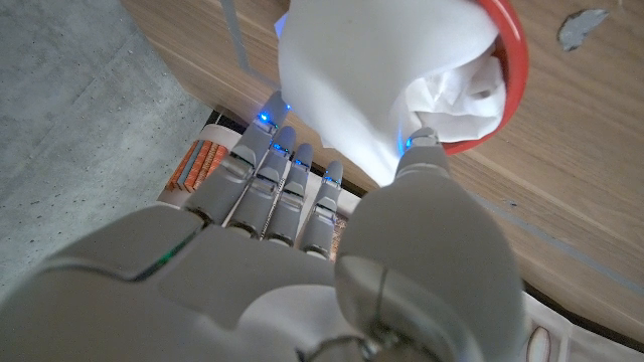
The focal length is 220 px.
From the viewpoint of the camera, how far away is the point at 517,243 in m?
0.383

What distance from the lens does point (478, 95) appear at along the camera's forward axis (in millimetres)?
125

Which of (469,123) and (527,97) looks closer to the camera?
(469,123)

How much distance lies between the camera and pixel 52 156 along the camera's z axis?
0.368 metres

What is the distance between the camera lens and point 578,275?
374mm

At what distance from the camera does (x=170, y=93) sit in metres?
0.537

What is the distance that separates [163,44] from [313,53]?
1.416 feet

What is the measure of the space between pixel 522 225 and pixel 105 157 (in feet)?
2.474

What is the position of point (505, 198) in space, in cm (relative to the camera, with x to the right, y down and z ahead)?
(24.6, 1.5, 29.2)

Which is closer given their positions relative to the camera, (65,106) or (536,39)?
(536,39)

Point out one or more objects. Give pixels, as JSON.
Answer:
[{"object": "crumpled white napkin", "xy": [372, 81]}]

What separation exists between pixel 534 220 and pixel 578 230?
0.039 meters

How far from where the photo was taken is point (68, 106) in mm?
356

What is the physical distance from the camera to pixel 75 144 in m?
0.392

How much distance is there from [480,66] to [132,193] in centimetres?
72.1

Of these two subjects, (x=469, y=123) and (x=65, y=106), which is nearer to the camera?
(x=469, y=123)

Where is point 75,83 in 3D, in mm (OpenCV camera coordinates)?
(-380, -149, 351)

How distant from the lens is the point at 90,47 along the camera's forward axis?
34.5cm
